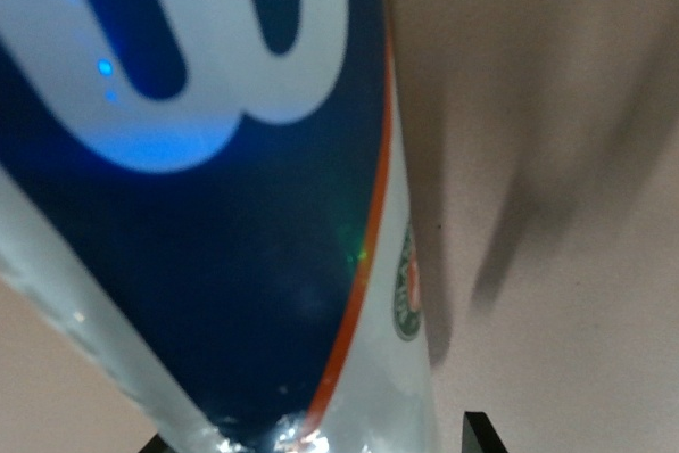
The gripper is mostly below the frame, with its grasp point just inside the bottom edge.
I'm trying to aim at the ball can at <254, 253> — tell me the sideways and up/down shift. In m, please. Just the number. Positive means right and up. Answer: (-0.006, 0.073)
